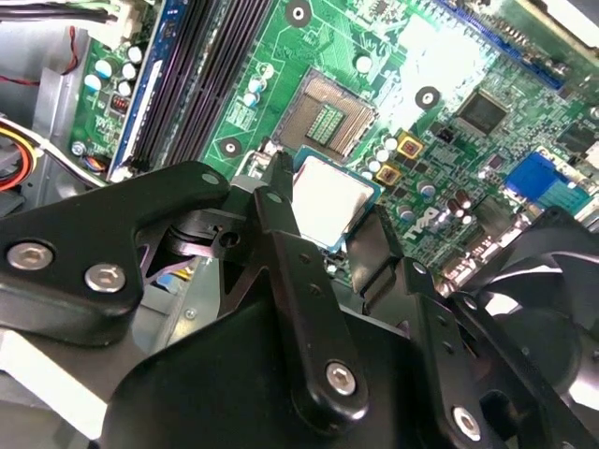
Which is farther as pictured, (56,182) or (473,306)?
(56,182)

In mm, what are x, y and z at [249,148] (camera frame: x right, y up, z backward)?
(-27, 41, -204)

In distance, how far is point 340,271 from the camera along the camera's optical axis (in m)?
0.25

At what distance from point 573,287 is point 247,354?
5.63 inches

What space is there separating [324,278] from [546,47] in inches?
4.56

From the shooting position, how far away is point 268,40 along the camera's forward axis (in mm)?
174

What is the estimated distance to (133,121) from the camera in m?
0.17

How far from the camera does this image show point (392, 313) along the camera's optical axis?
109 mm

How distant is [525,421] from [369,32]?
16.1cm

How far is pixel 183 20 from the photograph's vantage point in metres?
0.16

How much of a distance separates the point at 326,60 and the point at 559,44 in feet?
0.32

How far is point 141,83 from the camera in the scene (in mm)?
157

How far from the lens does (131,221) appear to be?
79 mm

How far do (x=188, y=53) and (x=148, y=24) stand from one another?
0.02 m

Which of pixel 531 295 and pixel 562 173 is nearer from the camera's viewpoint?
pixel 531 295

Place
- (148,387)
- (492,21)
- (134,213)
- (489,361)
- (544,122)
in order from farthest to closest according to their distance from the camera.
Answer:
1. (544,122)
2. (492,21)
3. (489,361)
4. (134,213)
5. (148,387)

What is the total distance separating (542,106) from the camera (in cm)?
18.6

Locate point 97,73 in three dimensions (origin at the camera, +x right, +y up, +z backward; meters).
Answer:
(-0.098, 0.073, -0.179)

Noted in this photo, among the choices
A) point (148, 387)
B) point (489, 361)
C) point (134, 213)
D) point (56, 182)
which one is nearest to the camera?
point (148, 387)

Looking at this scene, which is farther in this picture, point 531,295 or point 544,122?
point 544,122

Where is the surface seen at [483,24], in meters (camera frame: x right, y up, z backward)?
(0.077, 0.083, -0.154)

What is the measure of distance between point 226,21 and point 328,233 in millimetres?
108

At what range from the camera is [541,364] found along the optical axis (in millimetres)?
135
